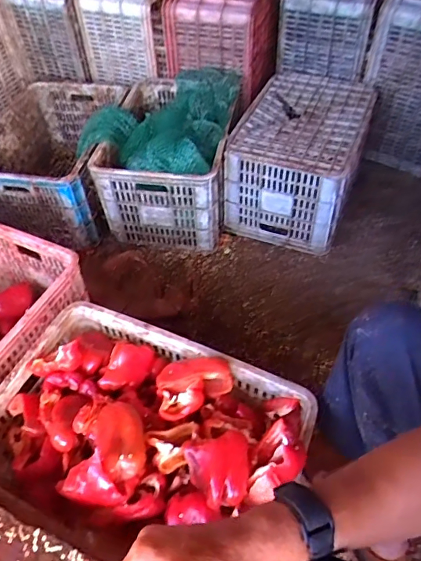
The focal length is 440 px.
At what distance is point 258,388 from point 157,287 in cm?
53.7

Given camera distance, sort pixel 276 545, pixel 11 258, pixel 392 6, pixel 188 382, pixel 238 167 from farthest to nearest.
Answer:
pixel 392 6 → pixel 238 167 → pixel 11 258 → pixel 188 382 → pixel 276 545

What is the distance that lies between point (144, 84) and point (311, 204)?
28.78 inches

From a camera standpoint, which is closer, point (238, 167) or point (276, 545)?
point (276, 545)

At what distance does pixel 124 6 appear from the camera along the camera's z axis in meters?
1.400

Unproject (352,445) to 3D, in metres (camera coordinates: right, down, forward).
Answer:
(0.241, 0.281, 0.744)

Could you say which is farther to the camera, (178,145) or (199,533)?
(178,145)

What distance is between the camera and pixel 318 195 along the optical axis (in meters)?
1.191

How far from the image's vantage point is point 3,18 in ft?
5.201

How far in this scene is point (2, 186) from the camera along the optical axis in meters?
1.210

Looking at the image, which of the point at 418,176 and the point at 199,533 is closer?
the point at 199,533

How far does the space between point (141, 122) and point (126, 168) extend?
24.6 cm

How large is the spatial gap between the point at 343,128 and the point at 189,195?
50.2 centimetres

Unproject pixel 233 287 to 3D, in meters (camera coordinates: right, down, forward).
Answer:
(0.066, 0.019, 1.240)

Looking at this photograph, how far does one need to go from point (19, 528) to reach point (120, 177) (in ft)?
2.754

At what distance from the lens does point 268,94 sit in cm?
136.7

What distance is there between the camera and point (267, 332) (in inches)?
45.15

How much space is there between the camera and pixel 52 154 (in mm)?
1693

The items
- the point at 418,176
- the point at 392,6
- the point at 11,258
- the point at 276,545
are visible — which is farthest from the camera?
the point at 418,176

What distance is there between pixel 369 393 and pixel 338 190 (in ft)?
2.489

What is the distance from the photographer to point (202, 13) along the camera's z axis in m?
1.331

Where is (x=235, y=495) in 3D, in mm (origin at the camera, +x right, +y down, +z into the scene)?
(36, 307, 624)

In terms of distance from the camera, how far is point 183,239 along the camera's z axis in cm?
129.7
